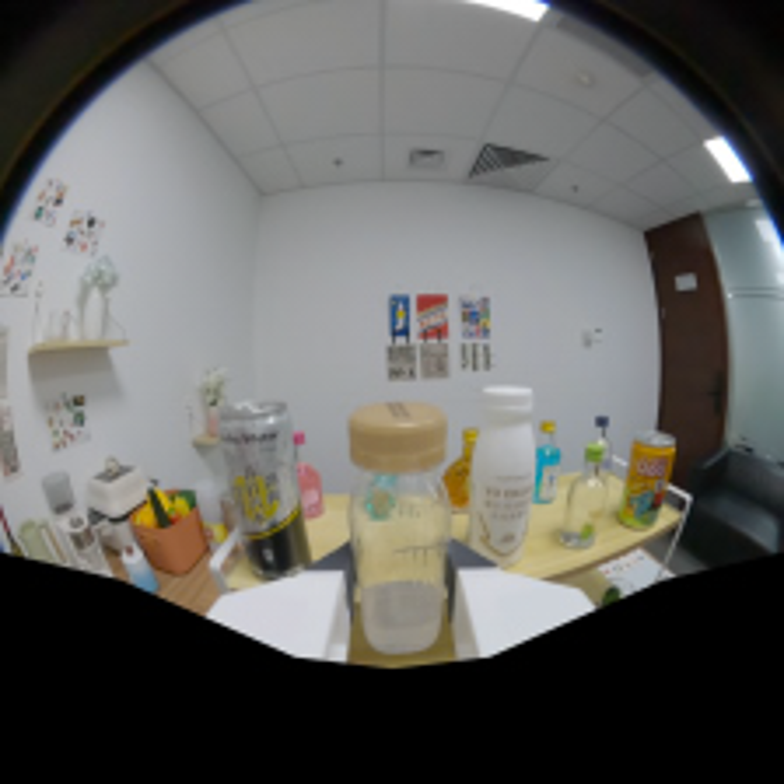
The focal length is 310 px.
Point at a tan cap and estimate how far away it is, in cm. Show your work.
Pixel: (383, 435)
Edges: (351, 437), (446, 437)
Size in pixels = 446 - 351 = 95 px
Actual size ≈ 2.9 cm
Depth = focal length × actual size / size in pixels = 310 × 2.9 / 95 = 9.5 cm
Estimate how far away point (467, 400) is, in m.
2.069
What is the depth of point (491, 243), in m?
1.941
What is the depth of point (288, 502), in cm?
20.0
